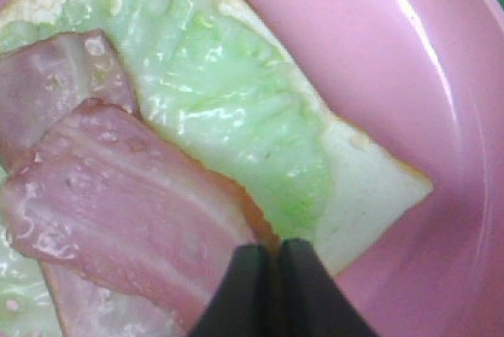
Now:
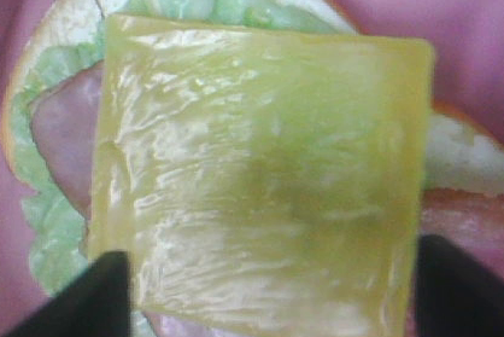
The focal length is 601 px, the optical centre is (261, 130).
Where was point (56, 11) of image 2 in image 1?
out of view
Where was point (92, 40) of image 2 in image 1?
[53, 21]
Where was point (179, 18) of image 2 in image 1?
[136, 11]
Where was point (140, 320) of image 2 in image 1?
[40, 293]
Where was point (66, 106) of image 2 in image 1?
[18, 69]
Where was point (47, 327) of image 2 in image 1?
on the gripper
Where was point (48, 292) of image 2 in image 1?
out of view
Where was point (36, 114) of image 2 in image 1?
out of view
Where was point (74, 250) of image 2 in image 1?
out of view
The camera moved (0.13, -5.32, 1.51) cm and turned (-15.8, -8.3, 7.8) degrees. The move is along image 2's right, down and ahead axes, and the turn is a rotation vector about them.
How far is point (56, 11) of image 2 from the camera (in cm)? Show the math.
Same point in image 1: out of view, so can't triangulate
Depth by eye ≈ 16.7 cm
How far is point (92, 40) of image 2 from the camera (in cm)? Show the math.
Same point in image 1: (53, 21)
Lens distortion: small
With the camera's turn undone = (53, 21) rotated by (15.8, 8.3, -7.8) degrees = (109, -129)
Disparity in y = -129 − 40 = -169 px
Pixels from centre = -129 − 130 = -259 px
Depth = (focal length × move down − pixels from centre × move ahead) ÷ disparity = (601 × (-5.32) − (-259) × 1.51) ÷ (-169) = (-3197.32 − (-391.09)) ÷ (-169) = -2806.23 ÷ (-169) = 16.6 cm
